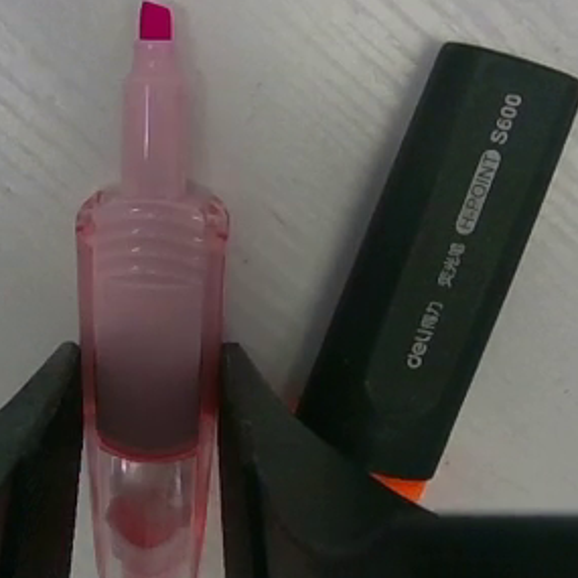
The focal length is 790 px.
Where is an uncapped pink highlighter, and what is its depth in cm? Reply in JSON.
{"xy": [151, 270], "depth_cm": 13.4}
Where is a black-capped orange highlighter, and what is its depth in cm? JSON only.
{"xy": [449, 258], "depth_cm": 12.9}
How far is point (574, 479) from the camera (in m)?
0.15
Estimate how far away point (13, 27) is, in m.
0.14
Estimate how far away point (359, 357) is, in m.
0.14
